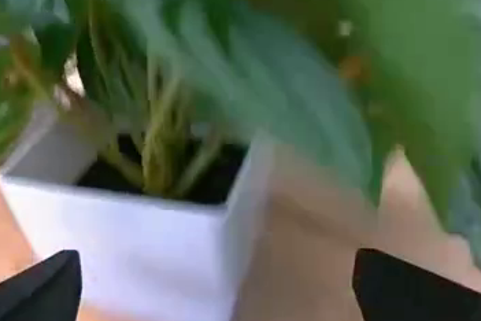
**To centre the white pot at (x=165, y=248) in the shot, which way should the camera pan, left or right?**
Left

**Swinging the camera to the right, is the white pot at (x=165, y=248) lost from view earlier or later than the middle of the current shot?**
Earlier

